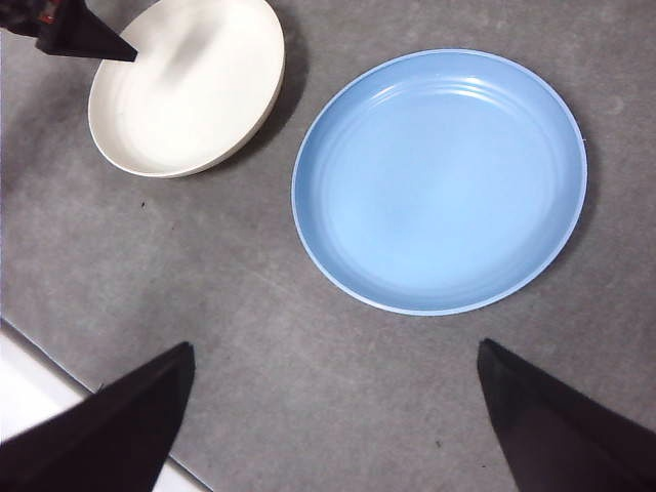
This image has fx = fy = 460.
1. Which thirds line would the blue plate at pixel (438, 183) have to cross the centre of the frame to reach: left or right?
Left.
2. Dragging the white plate at pixel (174, 112) to the right in the image: toward the centre or away from the centre?
Toward the centre.
